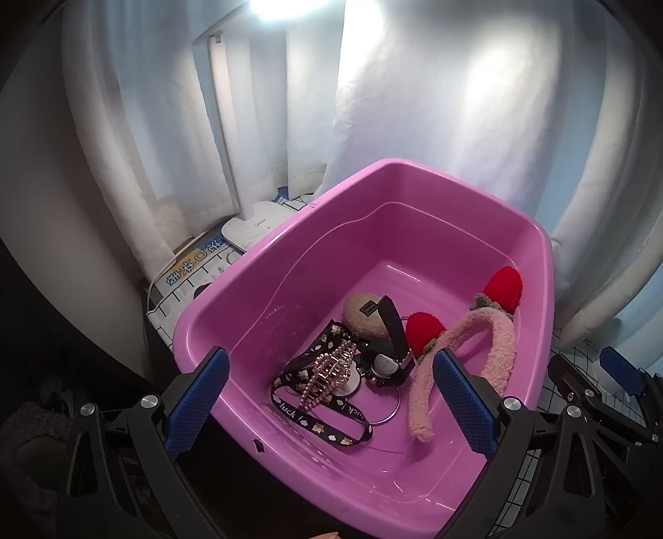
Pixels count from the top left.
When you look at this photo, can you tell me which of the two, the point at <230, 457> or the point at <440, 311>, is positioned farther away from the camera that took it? point at <230, 457>
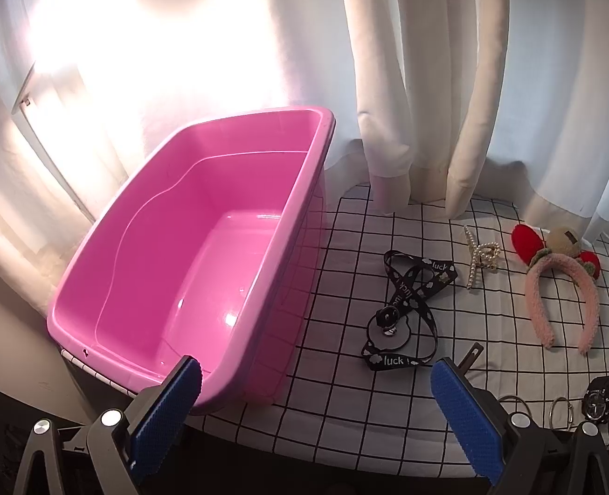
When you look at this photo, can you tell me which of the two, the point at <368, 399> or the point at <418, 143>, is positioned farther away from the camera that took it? point at <418, 143>
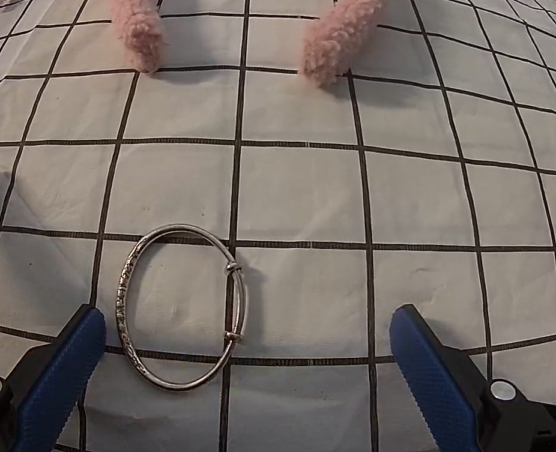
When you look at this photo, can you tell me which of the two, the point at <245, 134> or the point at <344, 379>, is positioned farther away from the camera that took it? point at <245, 134>
